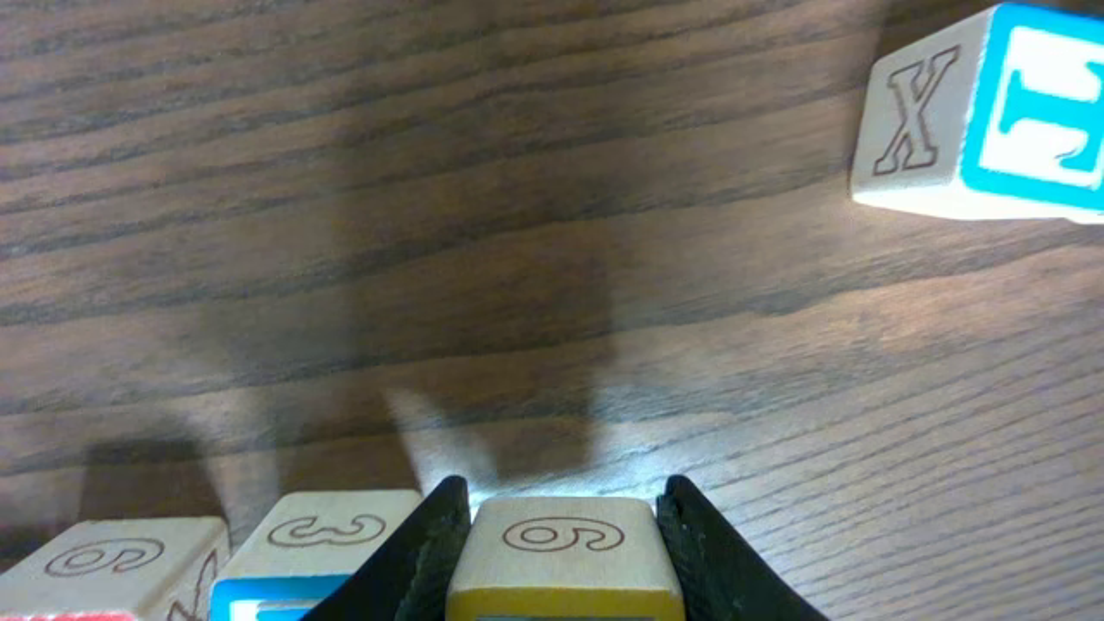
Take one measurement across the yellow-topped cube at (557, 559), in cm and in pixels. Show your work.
Real size ≈ 2.7 cm
Edge pixels: (461, 559), (668, 559)
Size in the image = 668 − 461 = 207 px
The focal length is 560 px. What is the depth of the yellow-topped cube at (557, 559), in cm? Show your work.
Depth = focal length × real size ÷ size in the image = 560 × 2.7 ÷ 207 = 7.3 cm
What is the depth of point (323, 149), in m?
0.109
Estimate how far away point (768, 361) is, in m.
0.125
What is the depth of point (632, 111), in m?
0.114
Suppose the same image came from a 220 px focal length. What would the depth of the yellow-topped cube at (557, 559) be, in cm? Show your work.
Depth = focal length × real size ÷ size in the image = 220 × 2.7 ÷ 207 = 2.9 cm
